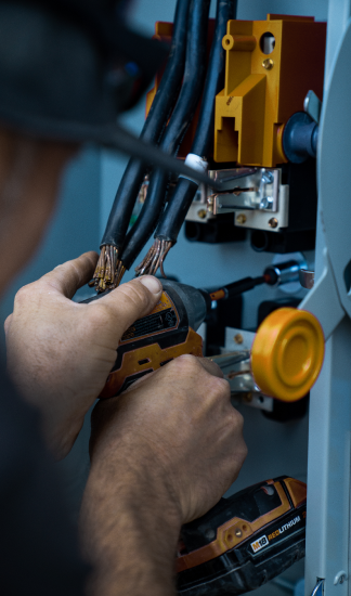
**Need to know the nearer one: pixel x=161, y=130 or pixel x=67, y=370.**
pixel x=67, y=370

**Depth check: is pixel x=1, y=416 in front of the yellow knob from the camera's point of view? (yes/no)**
yes

**If you stretched a string from the yellow knob at x=287, y=353 straight to pixel x=1, y=416, how long would it be?**
~25.5 centimetres

**Work out how far pixel x=293, y=390 is from the camera's viewpoint.**
~69.7 centimetres

